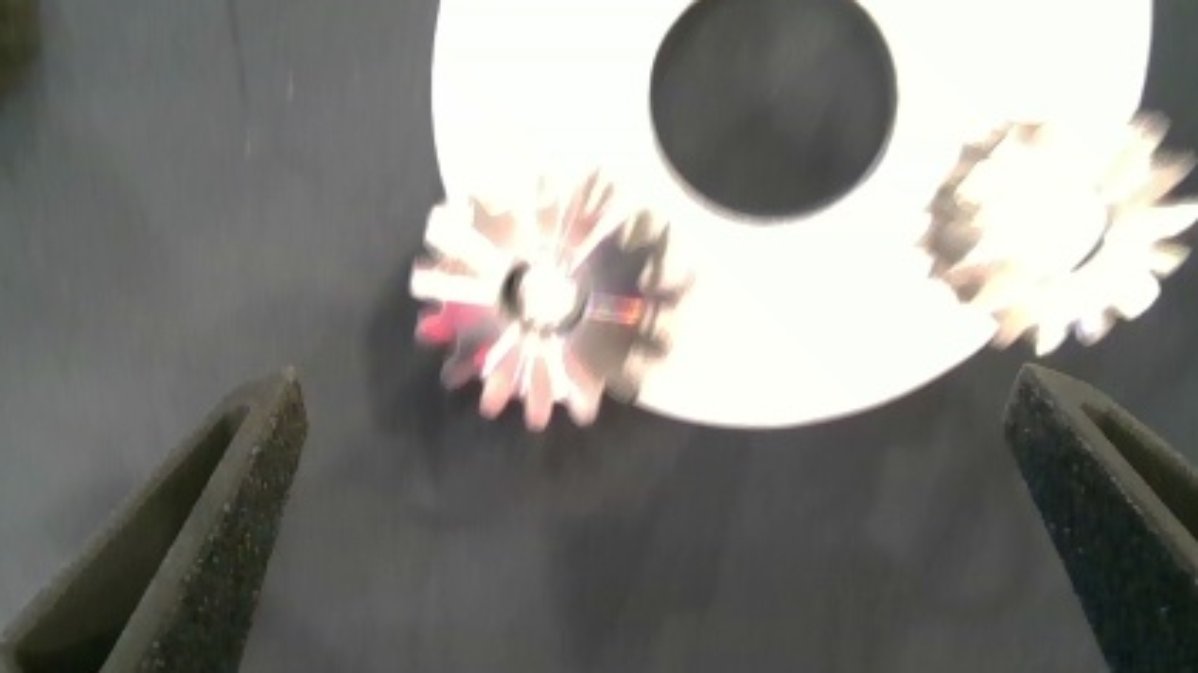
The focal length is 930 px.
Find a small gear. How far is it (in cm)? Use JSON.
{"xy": [1054, 234], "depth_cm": 16.0}
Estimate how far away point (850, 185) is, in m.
0.193
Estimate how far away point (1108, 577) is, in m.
0.101
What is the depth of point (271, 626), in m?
0.253
